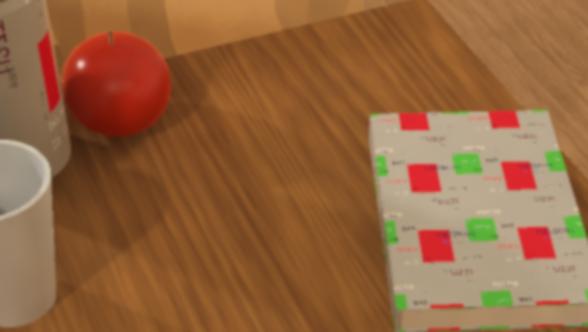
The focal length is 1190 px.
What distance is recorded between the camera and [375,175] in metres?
0.76

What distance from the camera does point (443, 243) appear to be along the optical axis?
2.301 feet

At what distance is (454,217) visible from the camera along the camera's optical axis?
71.8 centimetres

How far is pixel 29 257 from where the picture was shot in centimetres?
64.5

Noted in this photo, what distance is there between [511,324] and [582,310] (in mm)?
41

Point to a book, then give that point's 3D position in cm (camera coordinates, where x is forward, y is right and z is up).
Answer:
(480, 224), at (71.4, 11.2, -3.5)

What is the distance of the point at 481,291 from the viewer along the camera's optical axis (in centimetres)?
67.2

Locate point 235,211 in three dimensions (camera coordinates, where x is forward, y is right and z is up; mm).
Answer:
(752, -37, -29)

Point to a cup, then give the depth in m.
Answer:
[5, 244], 0.628 m

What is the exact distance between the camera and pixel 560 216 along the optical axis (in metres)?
0.72

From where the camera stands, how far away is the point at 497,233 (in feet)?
2.32

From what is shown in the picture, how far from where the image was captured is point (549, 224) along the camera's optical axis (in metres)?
0.71

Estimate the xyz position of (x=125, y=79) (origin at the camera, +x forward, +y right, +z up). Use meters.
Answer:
(0.763, -0.106, 0.054)
